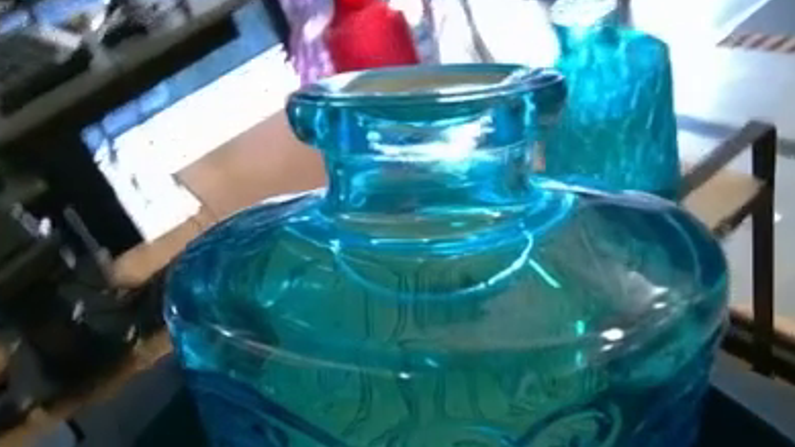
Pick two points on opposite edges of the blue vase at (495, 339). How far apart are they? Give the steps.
Real size: about 6.0 cm
Edges: (174, 339), (718, 339)
Size in pixels = 718 - 174 = 544 px
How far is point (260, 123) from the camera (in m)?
0.594
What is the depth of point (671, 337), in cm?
6.4
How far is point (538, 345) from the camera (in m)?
0.061
